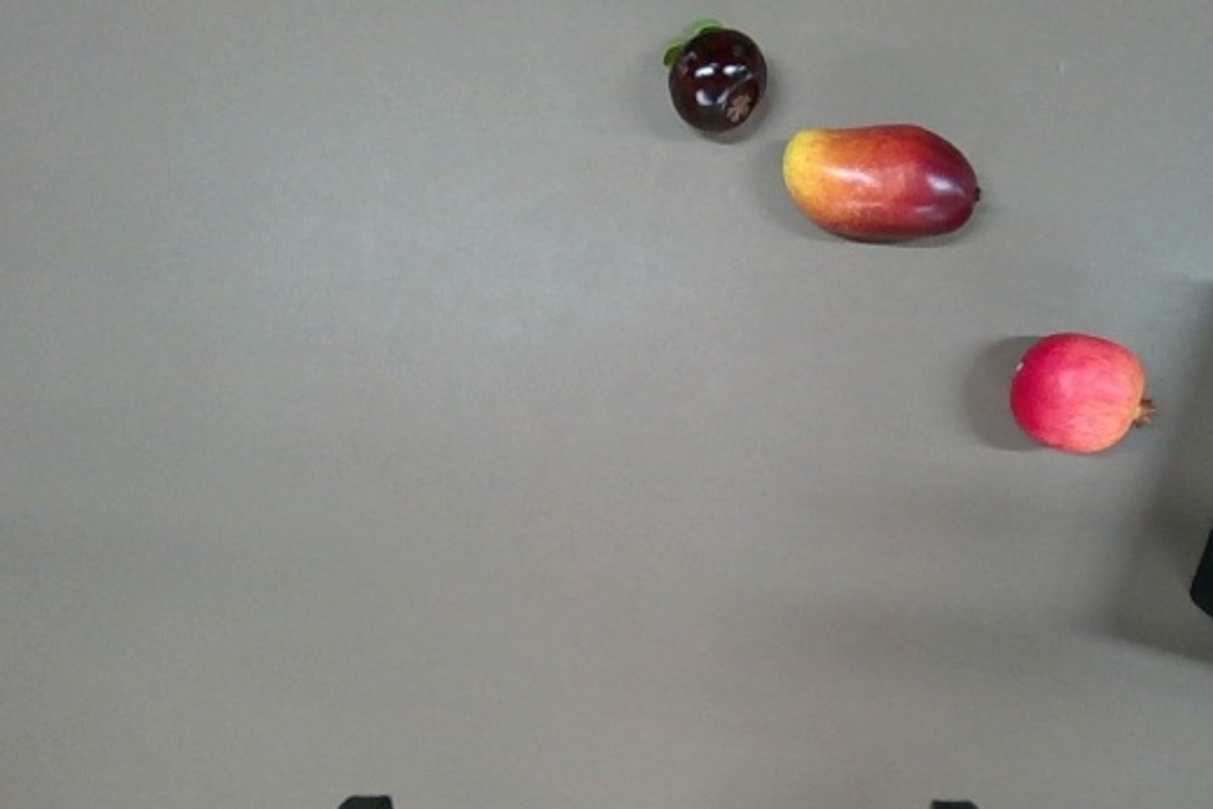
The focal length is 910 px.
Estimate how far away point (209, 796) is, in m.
0.698
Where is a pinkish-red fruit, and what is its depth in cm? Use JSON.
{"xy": [1076, 384], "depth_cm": 54.7}
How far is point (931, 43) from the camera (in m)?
0.583
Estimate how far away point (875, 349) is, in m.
0.617
